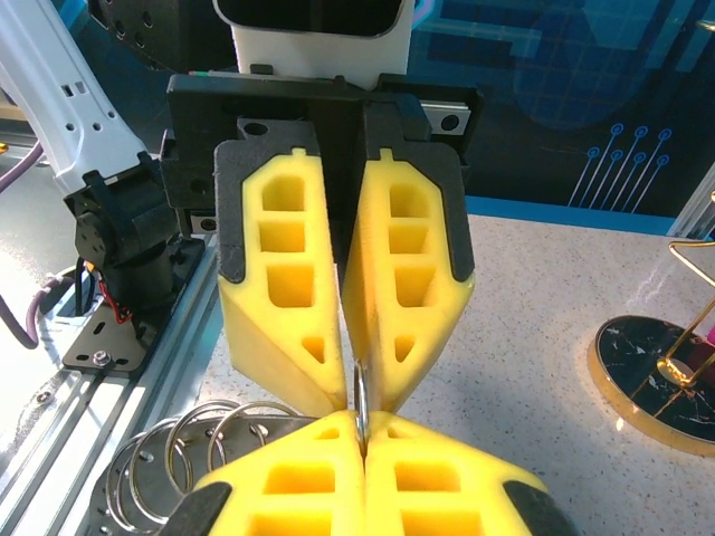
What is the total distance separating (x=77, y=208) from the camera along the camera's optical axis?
348 millimetres

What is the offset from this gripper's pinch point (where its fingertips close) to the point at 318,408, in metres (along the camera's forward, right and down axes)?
(0.002, -0.010, -0.005)

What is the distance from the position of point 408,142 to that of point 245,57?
0.058 metres

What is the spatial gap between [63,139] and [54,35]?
0.075 m

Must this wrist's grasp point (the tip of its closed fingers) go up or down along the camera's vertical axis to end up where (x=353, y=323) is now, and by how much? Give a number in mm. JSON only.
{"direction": "up", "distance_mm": 20}

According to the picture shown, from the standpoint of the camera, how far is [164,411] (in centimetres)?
36.9

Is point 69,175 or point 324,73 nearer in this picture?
point 324,73

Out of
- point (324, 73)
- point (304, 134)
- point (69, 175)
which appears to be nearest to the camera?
point (304, 134)

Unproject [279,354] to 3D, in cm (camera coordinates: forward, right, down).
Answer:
(9.3, -1.7, 1.7)

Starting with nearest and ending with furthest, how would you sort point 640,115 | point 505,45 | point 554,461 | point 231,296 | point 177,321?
point 231,296 → point 554,461 → point 177,321 → point 505,45 → point 640,115

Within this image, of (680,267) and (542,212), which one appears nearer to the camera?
(680,267)

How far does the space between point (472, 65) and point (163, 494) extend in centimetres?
60.2

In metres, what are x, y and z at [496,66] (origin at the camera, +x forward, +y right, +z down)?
(0.593, 0.188, -0.282)

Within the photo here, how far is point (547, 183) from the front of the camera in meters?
0.707

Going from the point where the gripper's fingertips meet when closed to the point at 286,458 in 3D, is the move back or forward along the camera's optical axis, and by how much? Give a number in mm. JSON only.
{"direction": "back", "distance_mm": 22}

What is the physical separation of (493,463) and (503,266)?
1.735 ft

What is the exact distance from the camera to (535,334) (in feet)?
1.571

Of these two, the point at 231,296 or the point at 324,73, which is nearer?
the point at 231,296

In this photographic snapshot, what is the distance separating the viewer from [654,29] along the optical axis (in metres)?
0.559

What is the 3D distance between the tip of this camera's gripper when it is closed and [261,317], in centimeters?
3.3

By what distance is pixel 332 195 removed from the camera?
0.144 m

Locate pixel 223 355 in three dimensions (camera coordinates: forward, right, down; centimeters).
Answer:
(41.4, -12.8, 7.9)

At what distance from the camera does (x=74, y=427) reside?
1.137 ft

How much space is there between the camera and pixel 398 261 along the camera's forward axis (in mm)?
104

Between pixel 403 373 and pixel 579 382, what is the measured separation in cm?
40.9

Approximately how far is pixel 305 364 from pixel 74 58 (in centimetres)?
36.7

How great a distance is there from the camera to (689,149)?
66.1 centimetres
